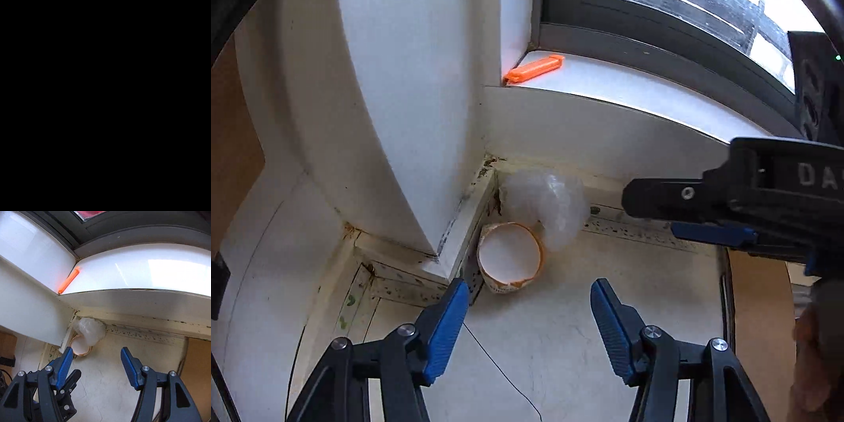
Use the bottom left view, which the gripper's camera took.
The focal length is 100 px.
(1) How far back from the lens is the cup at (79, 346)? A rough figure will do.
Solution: Approximately 0.22m.
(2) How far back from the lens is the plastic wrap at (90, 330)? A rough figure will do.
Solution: Approximately 0.19m.
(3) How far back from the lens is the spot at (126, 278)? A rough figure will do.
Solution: Approximately 0.12m.
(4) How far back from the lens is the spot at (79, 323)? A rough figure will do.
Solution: Approximately 0.20m.
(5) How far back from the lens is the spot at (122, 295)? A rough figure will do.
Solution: Approximately 0.13m.
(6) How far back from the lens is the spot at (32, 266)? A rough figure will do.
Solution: Approximately 0.13m.
